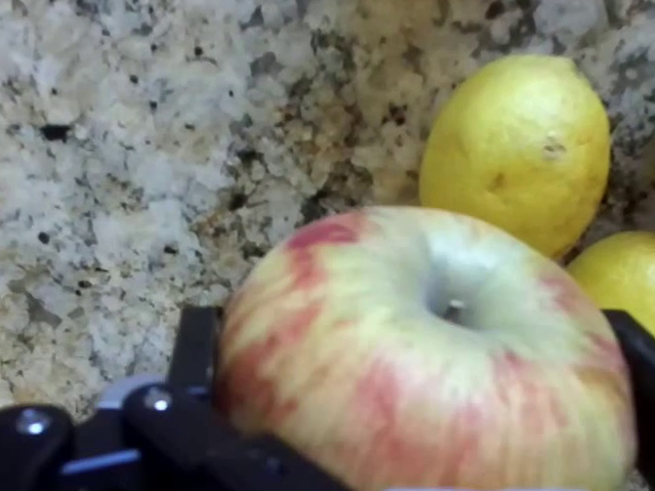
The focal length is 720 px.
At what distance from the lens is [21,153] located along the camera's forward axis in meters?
0.257

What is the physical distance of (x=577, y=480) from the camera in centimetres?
11.6

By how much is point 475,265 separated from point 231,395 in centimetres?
5.7

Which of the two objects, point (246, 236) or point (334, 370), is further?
point (246, 236)

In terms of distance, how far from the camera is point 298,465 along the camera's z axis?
0.092 m

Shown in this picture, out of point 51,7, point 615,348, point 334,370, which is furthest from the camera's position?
point 51,7

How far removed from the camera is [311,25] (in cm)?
24.9

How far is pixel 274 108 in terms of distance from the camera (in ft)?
0.845

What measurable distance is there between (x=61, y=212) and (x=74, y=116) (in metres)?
0.037

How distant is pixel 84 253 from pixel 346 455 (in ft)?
0.617

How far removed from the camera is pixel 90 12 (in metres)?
0.243

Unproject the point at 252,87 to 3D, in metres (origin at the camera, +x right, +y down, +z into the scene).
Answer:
(-0.027, -0.056, 0.254)

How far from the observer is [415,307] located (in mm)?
132

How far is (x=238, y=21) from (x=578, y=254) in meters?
0.153

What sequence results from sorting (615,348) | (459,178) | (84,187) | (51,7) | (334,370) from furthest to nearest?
(84,187) > (51,7) > (459,178) > (615,348) > (334,370)

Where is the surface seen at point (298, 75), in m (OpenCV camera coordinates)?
(-0.011, -0.059, 0.254)

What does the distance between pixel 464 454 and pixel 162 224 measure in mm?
183

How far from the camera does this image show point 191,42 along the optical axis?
248 mm

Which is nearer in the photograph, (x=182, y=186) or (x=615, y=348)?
(x=615, y=348)

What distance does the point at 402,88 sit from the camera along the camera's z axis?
25.8 centimetres

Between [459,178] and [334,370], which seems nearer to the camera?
[334,370]

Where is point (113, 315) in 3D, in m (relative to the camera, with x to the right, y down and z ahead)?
(-0.086, 0.028, 0.280)

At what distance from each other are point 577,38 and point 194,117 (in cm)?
13.5
